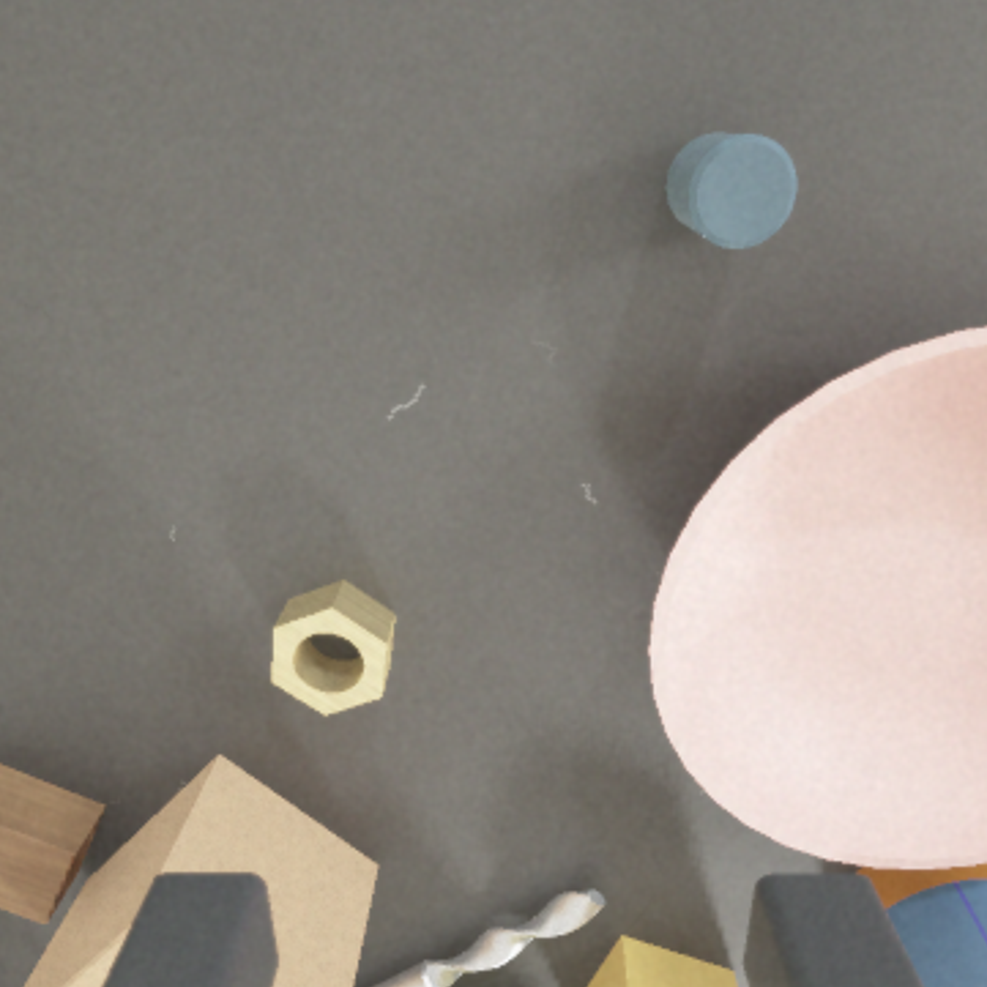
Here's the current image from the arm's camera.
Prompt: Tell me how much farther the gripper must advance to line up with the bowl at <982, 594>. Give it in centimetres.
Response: 11.0 centimetres.

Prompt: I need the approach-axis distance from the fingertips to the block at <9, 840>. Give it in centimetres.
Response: Close to 10.3 centimetres.

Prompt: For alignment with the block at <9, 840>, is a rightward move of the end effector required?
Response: no

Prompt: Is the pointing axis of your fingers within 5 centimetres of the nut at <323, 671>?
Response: no

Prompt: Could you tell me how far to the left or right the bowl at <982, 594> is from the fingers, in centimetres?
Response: Close to 10.7 centimetres to the right.

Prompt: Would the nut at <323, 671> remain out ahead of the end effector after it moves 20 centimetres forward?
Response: no

